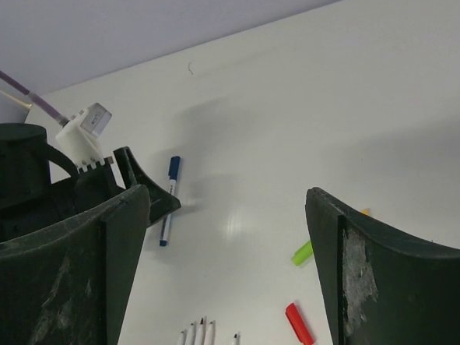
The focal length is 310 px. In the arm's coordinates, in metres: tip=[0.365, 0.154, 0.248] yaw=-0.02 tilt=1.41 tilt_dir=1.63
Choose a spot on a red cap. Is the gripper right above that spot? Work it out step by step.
Red cap: at (293, 314)
Where the gripper would land: (325, 266)
Gap right in the picture ≈ -0.038 m
Gap up in the picture ≈ -0.047 m
Picture right, in the arm's axes = (cos(yaw), sin(yaw)) = (cos(-0.02), sin(-0.02)) = (1.000, -0.020)
Picture up, in the arm's axes = (-sin(yaw), cos(yaw)) = (0.020, 1.000)
Move = gap right × picture right + gap up × picture up = -0.038 × (1.000, -0.020) + (-0.047) × (0.020, 1.000) = (-0.039, -0.046) m
New position = tip + move = (0.365, 0.154) + (-0.039, -0.046) = (0.326, 0.108) m
Length of the move = √((-0.039)² + (-0.046)²) = 0.060 m
Lined up (within 0.02 m)? 0.060 ≥ 0.02, so no
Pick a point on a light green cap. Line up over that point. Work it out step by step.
Light green cap: at (305, 251)
Where the gripper would land: (325, 266)
Gap right in the picture ≈ -0.019 m
Gap up in the picture ≈ 0.016 m
Picture right, in the arm's axes = (cos(yaw), sin(yaw)) = (cos(-0.02), sin(-0.02)) = (1.000, -0.020)
Picture up, in the arm's axes = (-sin(yaw), cos(yaw)) = (0.020, 1.000)
Move = gap right × picture right + gap up × picture up = -0.019 × (1.000, -0.020) + 0.016 × (0.020, 1.000) = (-0.019, 0.016) m
New position = tip + move = (0.365, 0.154) + (-0.019, 0.016) = (0.346, 0.170) m
Length of the move = √((-0.019)² + 0.016²) = 0.025 m
Already lined up (within 0.02 m)? 0.025 ≥ 0.02, so no
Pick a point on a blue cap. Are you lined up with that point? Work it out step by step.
Blue cap: at (175, 160)
Where the gripper would land: (325, 266)
Gap right in the picture ≈ -0.210 m
Gap up in the picture ≈ 0.171 m
Picture right, in the arm's axes = (cos(yaw), sin(yaw)) = (cos(-0.02), sin(-0.02)) = (1.000, -0.020)
Picture up, in the arm's axes = (-sin(yaw), cos(yaw)) = (0.020, 1.000)
Move = gap right × picture right + gap up × picture up = -0.210 × (1.000, -0.020) + 0.171 × (0.020, 1.000) = (-0.207, 0.175) m
New position = tip + move = (0.365, 0.154) + (-0.207, 0.175) = (0.158, 0.329) m
Length of the move = √((-0.207)² + 0.175²) = 0.271 m
Lined up (within 0.02 m)? 0.271 ≥ 0.02, so no
